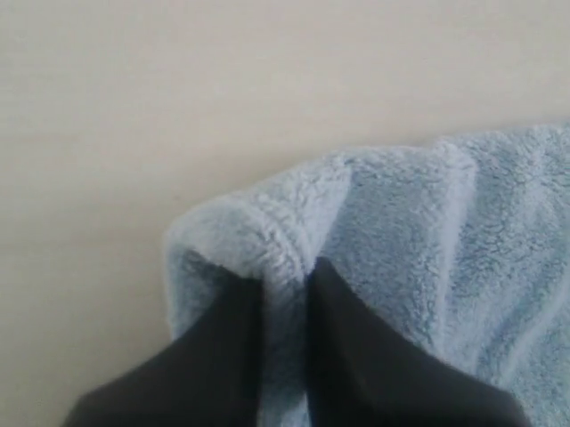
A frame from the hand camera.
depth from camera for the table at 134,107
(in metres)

I'd say 0.129 metres.

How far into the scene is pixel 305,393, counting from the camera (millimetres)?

118 millimetres or so.

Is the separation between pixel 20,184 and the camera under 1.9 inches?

no

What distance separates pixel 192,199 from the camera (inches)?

Maybe 5.2 inches.

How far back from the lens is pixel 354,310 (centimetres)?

I'd say 8.8 centimetres.

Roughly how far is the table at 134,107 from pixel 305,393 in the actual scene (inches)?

Estimated: 3.7 inches.

